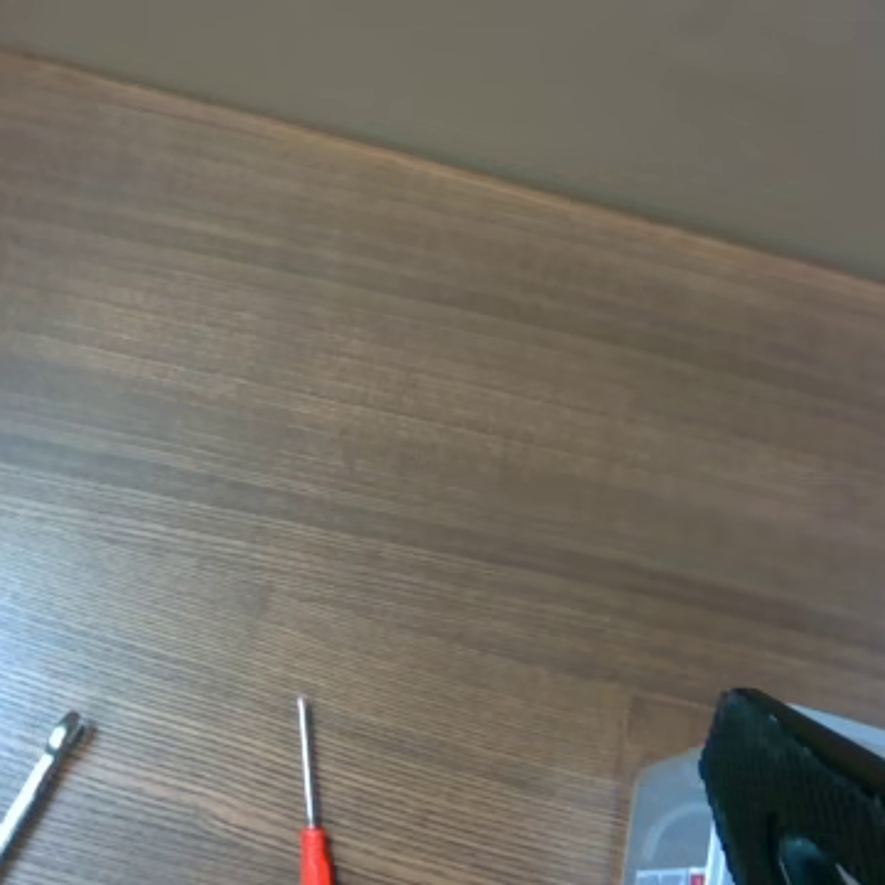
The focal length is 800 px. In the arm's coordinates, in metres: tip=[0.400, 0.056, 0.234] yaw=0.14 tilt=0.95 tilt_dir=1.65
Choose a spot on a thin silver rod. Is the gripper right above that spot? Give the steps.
Thin silver rod: pixel (310, 785)
Where the gripper would land: (283, 824)
Error right in the image ~ 0.011 m
Error up in the image ~ 0.015 m
Image right, in the arm's axes = (cos(yaw), sin(yaw)) = (cos(0.14), sin(0.14)) = (0.990, 0.140)
Image up, in the arm's axes = (-sin(yaw), cos(yaw)) = (-0.140, 0.990)
Move = error right * image right + error up * image up = 0.011 * (0.990, 0.140) + 0.015 * (-0.140, 0.990) = (0.009, 0.016) m
Target = tip + move = (0.400, 0.056) + (0.009, 0.016) = (0.409, 0.072) m
Length of the move = sqrt(0.009**2 + 0.016**2) = 0.018 m
Lined up (within 0.02 m)? 0.018 < 0.02, so yes
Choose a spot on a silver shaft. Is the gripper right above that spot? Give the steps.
Silver shaft: pixel (70, 728)
Where the gripper would land: (283, 824)
Error right in the image ~ -0.087 m
Error up in the image ~ 0.033 m
Image right, in the arm's axes = (cos(yaw), sin(yaw)) = (cos(0.14), sin(0.14)) = (0.990, 0.140)
Image up, in the arm's axes = (-sin(yaw), cos(yaw)) = (-0.140, 0.990)
Move = error right * image right + error up * image up = -0.087 * (0.990, 0.140) + 0.033 * (-0.140, 0.990) = (-0.091, 0.020) m
Target = tip + move = (0.400, 0.056) + (-0.091, 0.020) = (0.309, 0.076) m
Length of the move = sqrt((-0.091)**2 + 0.020**2) = 0.093 m
Lined up (within 0.02 m)? 0.093 >= 0.02, so no
